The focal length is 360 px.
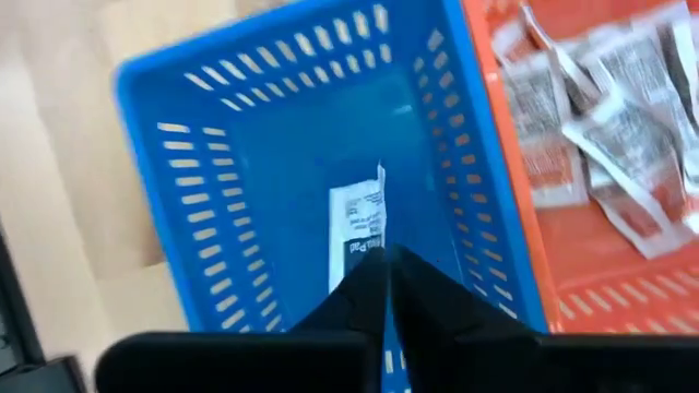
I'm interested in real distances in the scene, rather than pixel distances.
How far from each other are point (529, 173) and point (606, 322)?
0.065m

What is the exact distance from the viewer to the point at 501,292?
124 millimetres

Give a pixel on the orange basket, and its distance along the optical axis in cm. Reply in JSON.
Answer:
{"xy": [612, 262], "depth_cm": 15.4}

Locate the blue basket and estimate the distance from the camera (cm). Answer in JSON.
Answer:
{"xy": [197, 174], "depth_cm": 14.0}

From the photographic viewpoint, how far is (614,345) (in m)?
0.034

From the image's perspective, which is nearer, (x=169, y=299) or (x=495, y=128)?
(x=495, y=128)

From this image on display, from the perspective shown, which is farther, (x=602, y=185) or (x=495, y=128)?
(x=602, y=185)

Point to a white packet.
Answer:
(358, 231)

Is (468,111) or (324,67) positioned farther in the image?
(324,67)

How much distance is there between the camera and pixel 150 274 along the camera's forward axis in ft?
0.598

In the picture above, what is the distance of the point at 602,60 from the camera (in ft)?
0.446

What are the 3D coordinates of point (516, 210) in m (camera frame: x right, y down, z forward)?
(0.049, 0.003, 0.105)

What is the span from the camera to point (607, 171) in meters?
0.136

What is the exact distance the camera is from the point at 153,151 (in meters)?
0.121

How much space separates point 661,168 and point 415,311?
0.121 m

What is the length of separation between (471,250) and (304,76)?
100 mm

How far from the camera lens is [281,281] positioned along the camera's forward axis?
17.3 centimetres

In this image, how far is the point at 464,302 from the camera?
0.224 feet

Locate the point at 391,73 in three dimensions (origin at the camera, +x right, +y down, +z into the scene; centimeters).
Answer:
(1.8, -5.6, 15.8)

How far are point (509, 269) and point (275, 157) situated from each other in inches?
4.36
